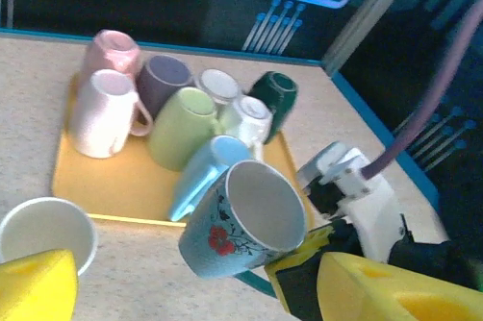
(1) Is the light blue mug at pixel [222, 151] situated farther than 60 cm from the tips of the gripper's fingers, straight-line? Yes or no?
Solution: no
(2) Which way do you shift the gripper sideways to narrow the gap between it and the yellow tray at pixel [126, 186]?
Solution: left
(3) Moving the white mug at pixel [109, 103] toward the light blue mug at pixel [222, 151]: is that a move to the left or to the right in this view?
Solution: right
